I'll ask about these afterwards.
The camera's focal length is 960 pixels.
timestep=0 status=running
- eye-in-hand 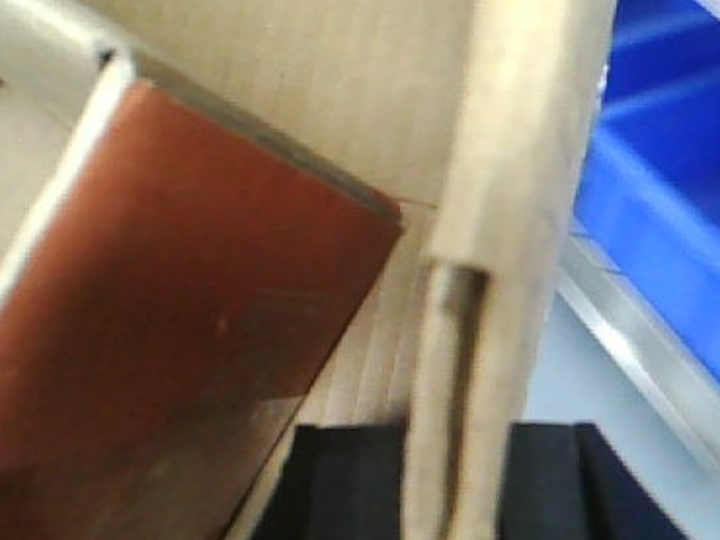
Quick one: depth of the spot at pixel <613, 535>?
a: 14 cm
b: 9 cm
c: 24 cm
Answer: b
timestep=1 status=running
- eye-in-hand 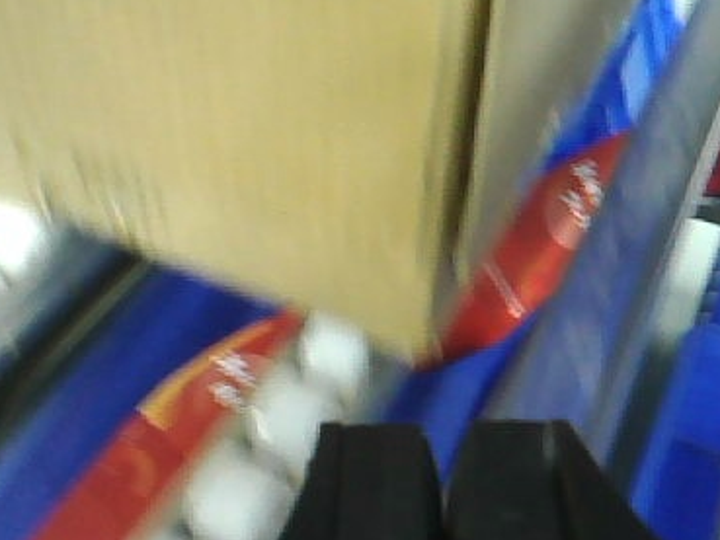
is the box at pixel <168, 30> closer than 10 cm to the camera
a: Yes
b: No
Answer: b
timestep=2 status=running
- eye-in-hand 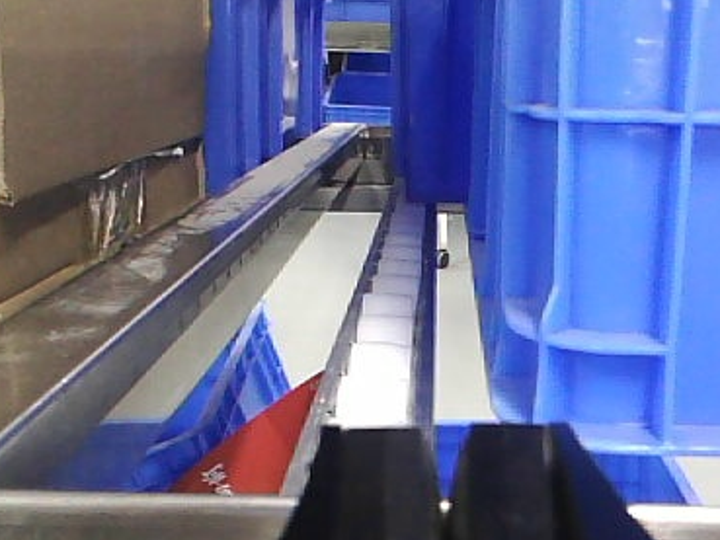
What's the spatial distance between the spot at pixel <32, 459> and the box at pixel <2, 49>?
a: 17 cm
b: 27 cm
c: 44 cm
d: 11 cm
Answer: a
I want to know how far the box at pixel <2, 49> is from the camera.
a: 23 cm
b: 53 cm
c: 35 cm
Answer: c
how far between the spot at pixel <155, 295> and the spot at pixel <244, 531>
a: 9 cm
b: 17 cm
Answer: b
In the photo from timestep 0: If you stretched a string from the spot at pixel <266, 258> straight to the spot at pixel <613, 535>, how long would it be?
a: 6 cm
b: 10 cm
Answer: b
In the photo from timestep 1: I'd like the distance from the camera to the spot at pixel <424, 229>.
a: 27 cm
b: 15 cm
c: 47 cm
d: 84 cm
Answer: a
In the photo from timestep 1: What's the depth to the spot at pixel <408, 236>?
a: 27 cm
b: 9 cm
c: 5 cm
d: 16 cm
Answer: a
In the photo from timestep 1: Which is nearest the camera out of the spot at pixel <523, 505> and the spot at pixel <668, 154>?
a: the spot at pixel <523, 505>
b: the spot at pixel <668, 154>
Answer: a
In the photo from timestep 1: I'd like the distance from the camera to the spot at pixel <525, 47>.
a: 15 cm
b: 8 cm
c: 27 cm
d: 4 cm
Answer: c
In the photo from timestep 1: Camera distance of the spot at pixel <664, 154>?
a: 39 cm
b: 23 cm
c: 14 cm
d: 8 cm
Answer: a
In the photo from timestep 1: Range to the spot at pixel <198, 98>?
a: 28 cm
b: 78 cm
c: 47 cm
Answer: a
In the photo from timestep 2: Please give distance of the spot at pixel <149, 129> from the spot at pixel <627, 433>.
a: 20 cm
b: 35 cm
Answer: b
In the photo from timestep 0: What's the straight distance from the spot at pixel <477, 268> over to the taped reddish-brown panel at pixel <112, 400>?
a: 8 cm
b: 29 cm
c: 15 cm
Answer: a
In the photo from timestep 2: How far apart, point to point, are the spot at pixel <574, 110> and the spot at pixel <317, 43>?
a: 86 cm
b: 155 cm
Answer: a
